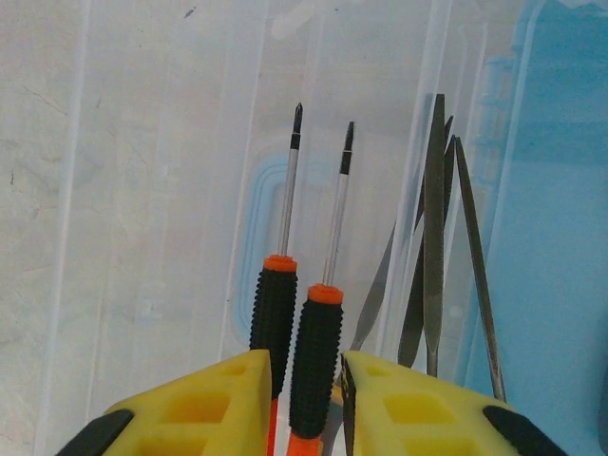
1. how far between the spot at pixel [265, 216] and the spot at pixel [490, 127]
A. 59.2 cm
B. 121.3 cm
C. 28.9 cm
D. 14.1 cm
D. 14.1 cm
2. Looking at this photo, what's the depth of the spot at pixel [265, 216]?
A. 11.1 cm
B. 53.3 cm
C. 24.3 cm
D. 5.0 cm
C. 24.3 cm
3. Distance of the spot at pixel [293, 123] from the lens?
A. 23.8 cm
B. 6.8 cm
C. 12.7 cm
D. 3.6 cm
A. 23.8 cm
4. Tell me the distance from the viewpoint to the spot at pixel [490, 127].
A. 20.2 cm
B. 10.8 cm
A. 20.2 cm
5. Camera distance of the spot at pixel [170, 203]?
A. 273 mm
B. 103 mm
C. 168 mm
A. 273 mm
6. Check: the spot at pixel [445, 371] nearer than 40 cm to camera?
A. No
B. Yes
B. Yes
